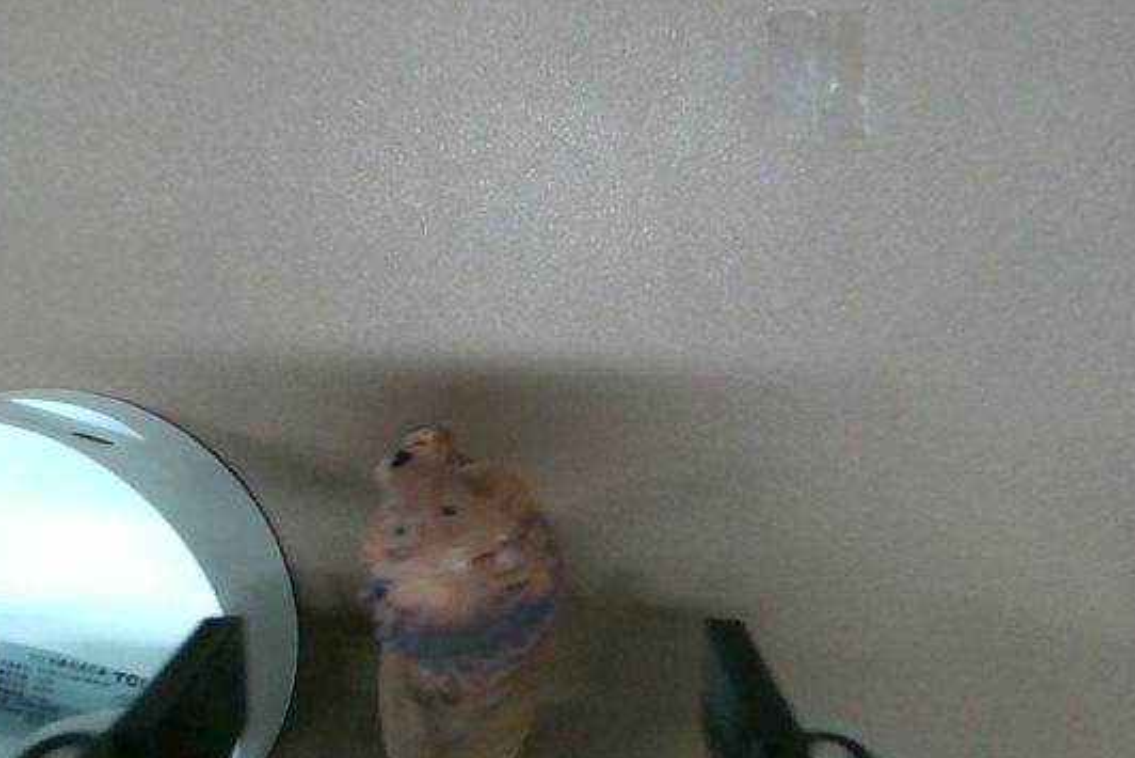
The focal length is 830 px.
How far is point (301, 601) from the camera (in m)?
0.195
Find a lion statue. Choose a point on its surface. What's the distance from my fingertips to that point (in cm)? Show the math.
Where the fingertips would meet: pixel (475, 642), depth ≈ 16.4 cm
Lion statue: pixel (455, 607), depth ≈ 11.9 cm
Forward = object depth − fingertip depth = 11.9 − 16.4 = -4.5 cm
Right of the fingertips ≈ 0.0 cm
Down from the fingertips ≈ -2.2 cm
Distance = √(forward² + right² + down²) = √((-4.5)² + 0.0² + (-2.2)²) = 5.0 cm
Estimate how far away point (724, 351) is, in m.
0.191
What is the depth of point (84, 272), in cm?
19.1
